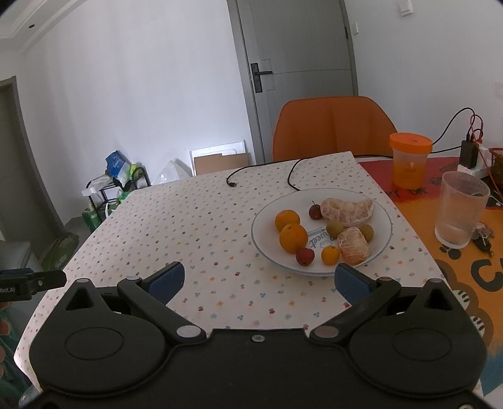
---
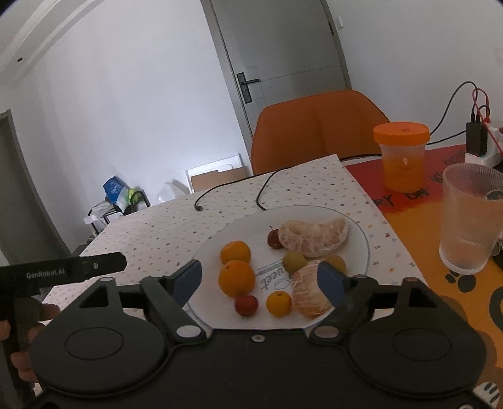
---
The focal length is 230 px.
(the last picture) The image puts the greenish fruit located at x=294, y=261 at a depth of 10.2in.
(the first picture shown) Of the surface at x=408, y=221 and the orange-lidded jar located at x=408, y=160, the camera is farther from the orange-lidded jar located at x=408, y=160.
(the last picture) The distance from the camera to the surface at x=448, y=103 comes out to 22.8in.
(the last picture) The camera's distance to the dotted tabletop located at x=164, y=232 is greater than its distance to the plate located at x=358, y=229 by 8.7in.
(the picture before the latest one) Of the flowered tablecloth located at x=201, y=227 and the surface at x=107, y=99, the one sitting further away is the surface at x=107, y=99.
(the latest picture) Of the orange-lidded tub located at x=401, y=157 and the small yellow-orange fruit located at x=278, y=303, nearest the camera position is the small yellow-orange fruit.
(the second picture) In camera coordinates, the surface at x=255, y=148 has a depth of 28.1in.
